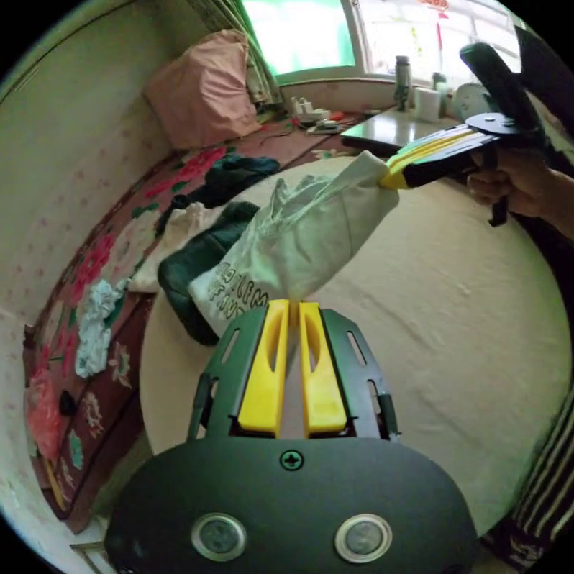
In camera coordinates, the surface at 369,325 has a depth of 12.1 in.
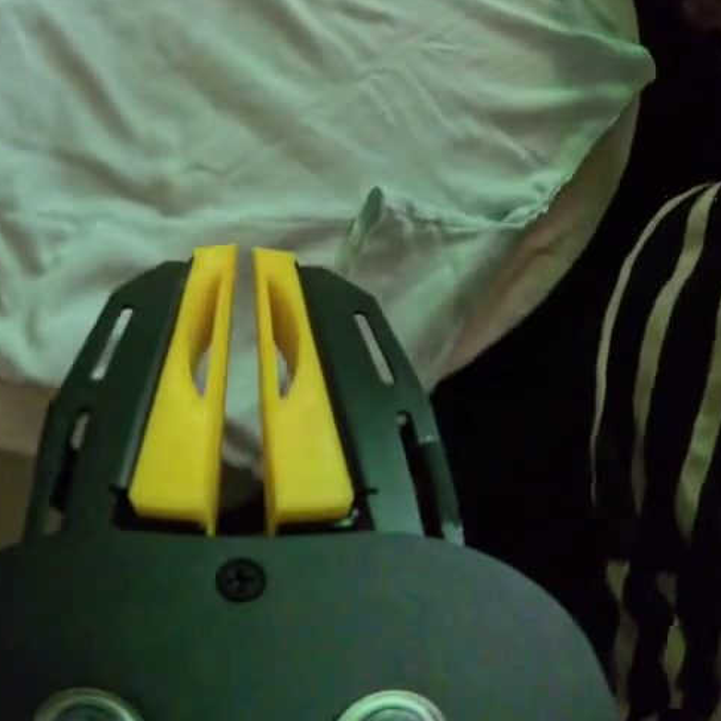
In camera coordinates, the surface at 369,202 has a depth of 8.3 in.
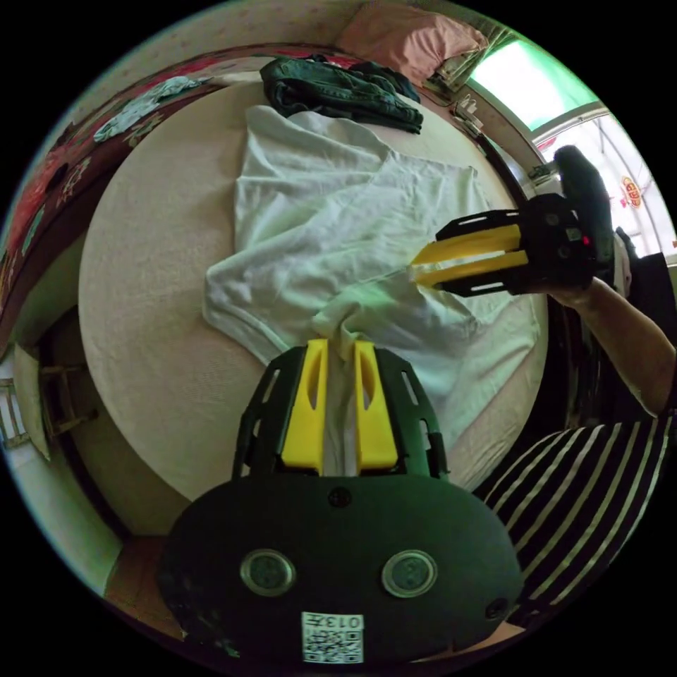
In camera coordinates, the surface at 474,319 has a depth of 9.3 in.
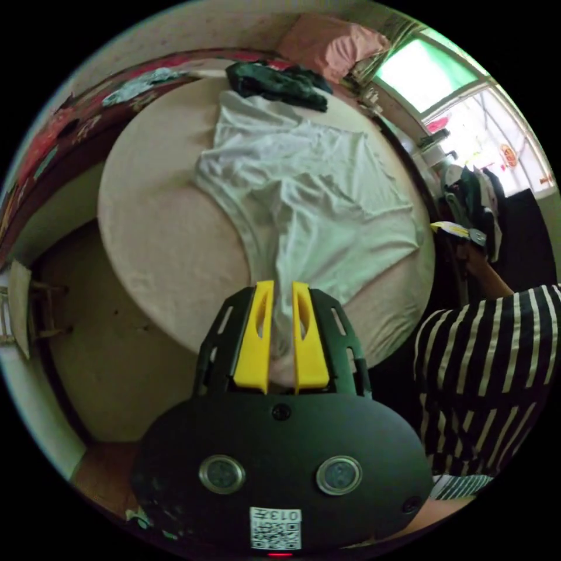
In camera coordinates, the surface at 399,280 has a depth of 13.2 in.
